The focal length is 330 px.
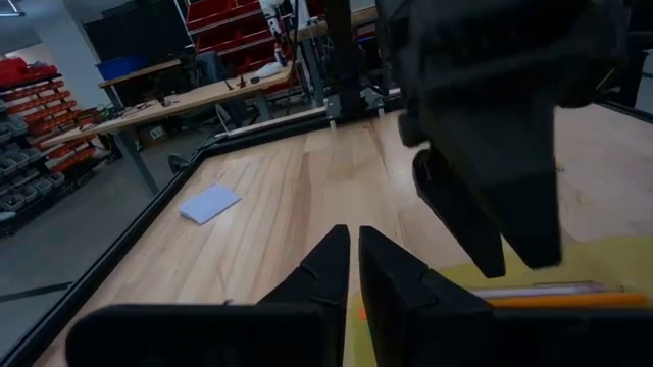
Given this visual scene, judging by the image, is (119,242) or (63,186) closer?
(119,242)

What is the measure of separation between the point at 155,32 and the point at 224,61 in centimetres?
152.6

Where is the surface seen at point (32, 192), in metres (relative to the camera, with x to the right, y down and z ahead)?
(-3.218, 0.055, 3.543)

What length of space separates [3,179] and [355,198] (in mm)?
4529

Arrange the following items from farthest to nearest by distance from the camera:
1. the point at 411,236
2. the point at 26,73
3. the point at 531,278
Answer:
the point at 26,73 → the point at 411,236 → the point at 531,278

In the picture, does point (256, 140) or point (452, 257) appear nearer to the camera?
point (452, 257)

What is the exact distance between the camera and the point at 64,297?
1.304 feet

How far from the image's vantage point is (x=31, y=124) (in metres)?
3.65

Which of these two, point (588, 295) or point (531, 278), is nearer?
point (588, 295)

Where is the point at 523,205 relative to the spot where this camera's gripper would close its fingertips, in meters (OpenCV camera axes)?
(0.061, -0.012, 0.011)

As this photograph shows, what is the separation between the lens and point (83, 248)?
2.63 meters

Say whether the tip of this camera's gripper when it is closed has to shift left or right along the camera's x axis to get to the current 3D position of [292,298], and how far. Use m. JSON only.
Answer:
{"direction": "left", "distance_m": 0.017}

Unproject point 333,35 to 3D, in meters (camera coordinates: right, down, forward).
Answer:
(0.008, -0.276, 0.598)

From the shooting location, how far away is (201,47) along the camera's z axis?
381.0 cm

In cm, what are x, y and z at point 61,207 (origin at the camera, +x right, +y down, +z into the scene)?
(-296.7, 22.6, 362.9)

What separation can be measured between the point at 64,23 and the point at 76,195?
98.31 inches

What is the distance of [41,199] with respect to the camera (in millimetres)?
3648

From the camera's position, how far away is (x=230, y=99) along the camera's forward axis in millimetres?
2254

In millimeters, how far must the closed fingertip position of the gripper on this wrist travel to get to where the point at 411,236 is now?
250

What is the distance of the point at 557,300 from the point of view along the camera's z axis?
0.760 feet

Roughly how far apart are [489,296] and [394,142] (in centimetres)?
36.2

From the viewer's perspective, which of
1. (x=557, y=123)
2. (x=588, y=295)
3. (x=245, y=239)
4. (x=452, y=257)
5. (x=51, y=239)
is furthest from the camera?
(x=51, y=239)

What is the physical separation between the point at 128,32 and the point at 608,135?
544.0cm

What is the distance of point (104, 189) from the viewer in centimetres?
380.2

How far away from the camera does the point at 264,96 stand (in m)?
2.56

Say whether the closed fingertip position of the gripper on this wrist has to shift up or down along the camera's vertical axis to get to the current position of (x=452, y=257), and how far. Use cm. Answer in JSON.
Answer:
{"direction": "down", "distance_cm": 4.6}

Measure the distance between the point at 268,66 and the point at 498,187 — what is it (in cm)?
270.0
